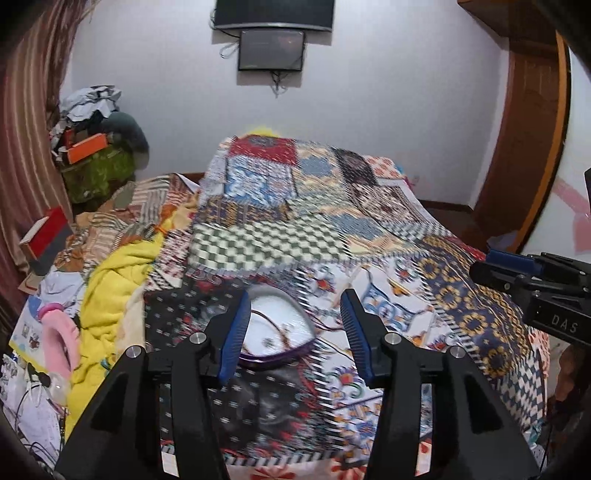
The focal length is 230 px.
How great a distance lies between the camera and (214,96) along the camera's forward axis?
120.2 cm

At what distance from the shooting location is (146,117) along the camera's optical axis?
3.874ft

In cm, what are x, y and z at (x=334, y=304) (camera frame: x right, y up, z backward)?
(5.1, -9.0, -29.6)

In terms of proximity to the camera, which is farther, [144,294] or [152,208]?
[152,208]

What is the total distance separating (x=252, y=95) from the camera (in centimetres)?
123.8

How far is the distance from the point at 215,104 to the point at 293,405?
5.180ft

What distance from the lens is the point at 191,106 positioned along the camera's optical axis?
1.214 m

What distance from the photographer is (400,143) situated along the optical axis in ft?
4.986

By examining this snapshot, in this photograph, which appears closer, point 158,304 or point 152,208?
point 158,304

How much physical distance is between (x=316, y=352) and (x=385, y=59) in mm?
1715

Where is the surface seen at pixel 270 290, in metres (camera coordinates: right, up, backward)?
(-0.032, -0.065, -0.275)

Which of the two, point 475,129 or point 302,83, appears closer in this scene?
point 302,83

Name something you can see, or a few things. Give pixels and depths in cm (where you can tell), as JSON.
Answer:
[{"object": "cord bracelet", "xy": [275, 327]}, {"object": "heart-shaped box", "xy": [292, 355], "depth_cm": 21.5}]

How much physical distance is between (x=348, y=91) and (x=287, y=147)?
0.876 meters

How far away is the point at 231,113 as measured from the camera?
1296 mm

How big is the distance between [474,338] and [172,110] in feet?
5.821

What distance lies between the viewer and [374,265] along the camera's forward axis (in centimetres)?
33.4

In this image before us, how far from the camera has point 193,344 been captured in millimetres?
70
